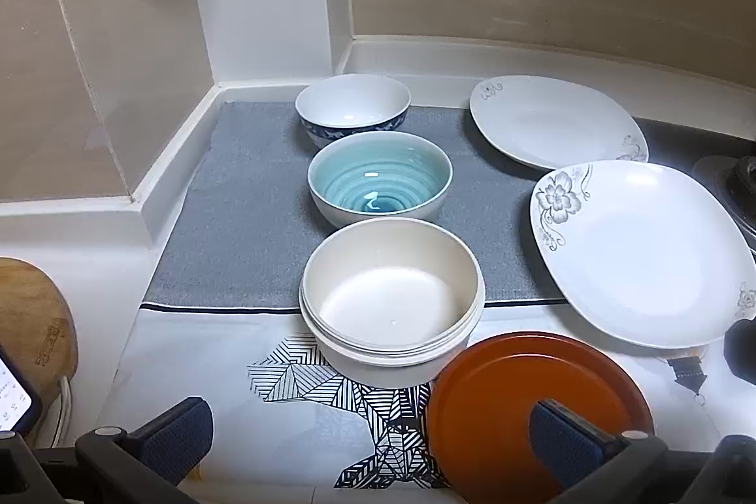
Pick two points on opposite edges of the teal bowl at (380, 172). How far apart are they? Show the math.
True size ≈ 12.5 cm
Opposite edges: (308, 182), (452, 173)
Apparent size = √((452 - 308)² + (182 - 173)²) = 144 px
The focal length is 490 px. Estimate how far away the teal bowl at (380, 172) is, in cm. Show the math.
Distance = focal length × true size / apparent size = 490 × 12.5 / 144 = 42.5 cm
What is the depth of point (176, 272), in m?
0.396
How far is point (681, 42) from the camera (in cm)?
55.3
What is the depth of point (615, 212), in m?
0.425
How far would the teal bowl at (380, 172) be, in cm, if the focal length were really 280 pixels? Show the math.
Distance = focal length × true size / apparent size = 280 × 12.5 / 144 = 24.3 cm
